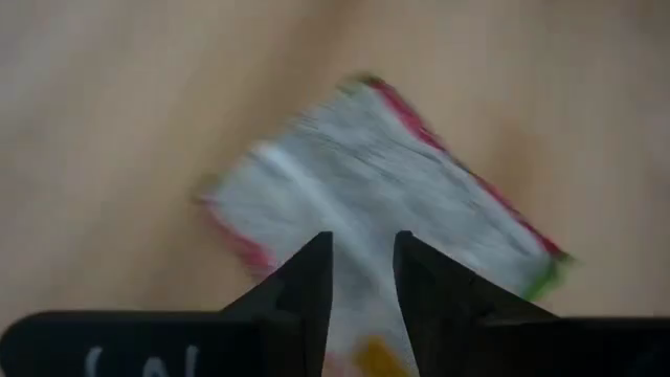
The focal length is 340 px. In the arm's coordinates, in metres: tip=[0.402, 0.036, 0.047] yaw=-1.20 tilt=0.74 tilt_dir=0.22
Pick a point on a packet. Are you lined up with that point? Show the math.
Packet: pixel (382, 226)
Where the gripper would land if it went straight down: (349, 269)
Gap right in the image: about 0.014 m
Gap up in the image: about 0.018 m
Image right, in the arm's axes = (cos(yaw), sin(yaw)) = (cos(-1.20), sin(-1.20)) = (0.362, -0.932)
Image up, in the arm's axes = (-sin(yaw), cos(yaw)) = (0.932, 0.362)
Move = gap right * image right + gap up * image up = 0.014 * (0.362, -0.932) + 0.018 * (0.932, 0.362) = (0.022, -0.007) m
New position = tip + move = (0.402, 0.036) + (0.022, -0.007) = (0.424, 0.029) m
Length of the move = sqrt(0.022^2 + (-0.007)^2) = 0.023 m
Lined up (within 0.02 m)? 0.023 >= 0.02, so no
